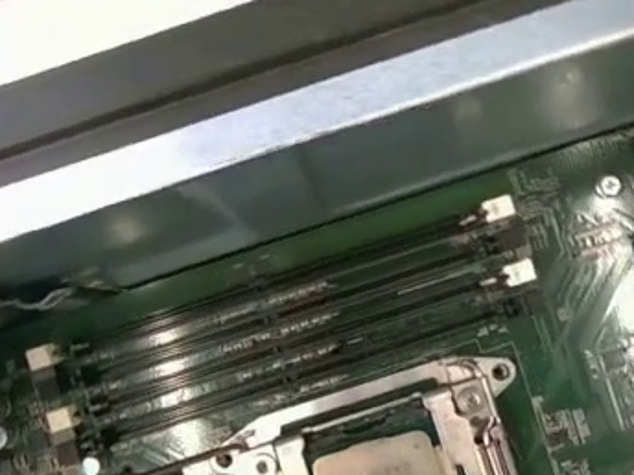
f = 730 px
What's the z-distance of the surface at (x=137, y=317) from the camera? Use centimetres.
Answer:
23.9cm.
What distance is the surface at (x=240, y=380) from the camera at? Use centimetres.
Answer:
23.6cm.
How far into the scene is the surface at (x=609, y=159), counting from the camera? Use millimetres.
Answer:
238mm.
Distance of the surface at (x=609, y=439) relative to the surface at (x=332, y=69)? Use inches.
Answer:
7.3in.
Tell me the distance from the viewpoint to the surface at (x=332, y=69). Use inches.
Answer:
3.6in.
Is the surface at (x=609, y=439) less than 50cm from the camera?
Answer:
Yes.
